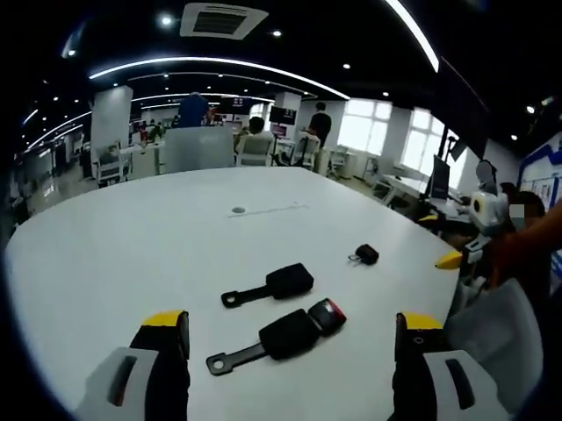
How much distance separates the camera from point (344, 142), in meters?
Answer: I'd estimate 4.824 meters.
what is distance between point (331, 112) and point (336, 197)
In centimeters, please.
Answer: Close to 553.2 centimeters.
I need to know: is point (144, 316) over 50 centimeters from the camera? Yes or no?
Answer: no
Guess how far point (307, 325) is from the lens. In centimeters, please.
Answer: Its depth is about 22.1 centimeters.
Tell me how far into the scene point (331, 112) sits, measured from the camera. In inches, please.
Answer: The camera is 196.8 inches from point (331, 112).
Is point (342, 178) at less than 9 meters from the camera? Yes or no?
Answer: yes
